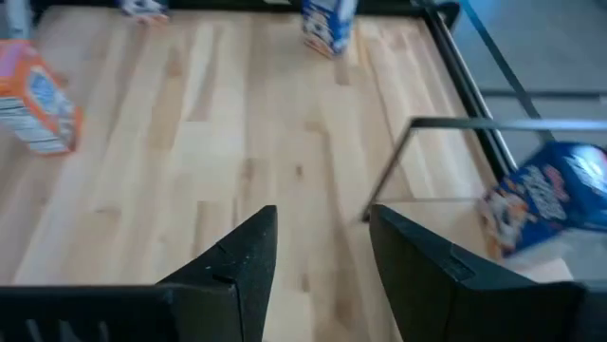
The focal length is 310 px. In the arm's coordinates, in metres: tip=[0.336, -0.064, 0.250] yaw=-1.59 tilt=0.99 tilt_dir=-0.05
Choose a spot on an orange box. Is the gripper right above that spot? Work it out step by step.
Orange box: pixel (41, 115)
Going straight down, the gripper lands at: (296, 336)
Error right in the picture ≈ -0.299 m
Error up in the picture ≈ 0.206 m
Picture right, in the arm's axes = (cos(yaw), sin(yaw)) = (cos(-1.59), sin(-1.59)) = (-0.019, -1.000)
Picture up, in the arm's axes = (-sin(yaw), cos(yaw)) = (1.000, -0.019)
Move = error right · picture right + error up · picture up = -0.299 · (-0.019, -1.000) + 0.206 · (1.000, -0.019) = (0.212, 0.295) m
New position = tip + move = (0.336, -0.064) + (0.212, 0.295) = (0.548, 0.231) m
Length of the move = √(0.212² + 0.295²) = 0.363 m
Lined up (within 0.02 m)? 0.363 ≥ 0.02, so no
